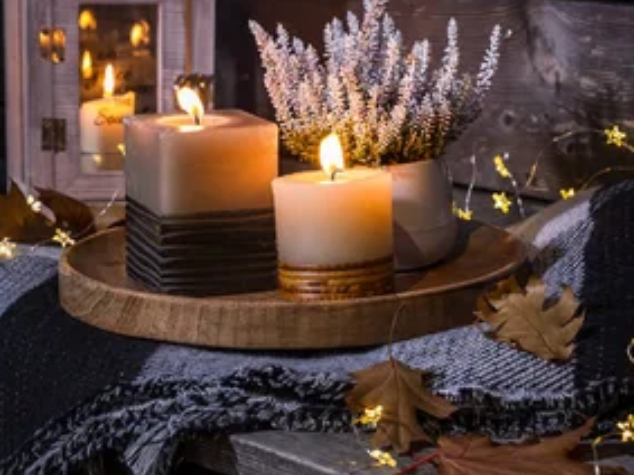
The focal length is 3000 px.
(1) Give an estimate of the overall length of the round wooden tray at column 278, row 314.
Solution: about 0.9 ft
(2) What size is the tall white candle at column 334, row 227 along its longest edge?
Solution: about 0.3 ft
(3) how wide is the lit pillar candle at column 200, row 200, more than 0.2 ft?
Solution: yes
(4) gripper aperture needed for the tall white candle at column 334, row 227?
Solution: about 0.2 ft
(5) Need to know how long the lit pillar candle at column 200, row 200 is before moving on.
Solution: about 0.4 ft
(6) How far would I have to move to get from the dried heather bouquet at column 373, row 88 to the tall white candle at column 334, row 227 in a straight line?
Solution: about 0.5 ft
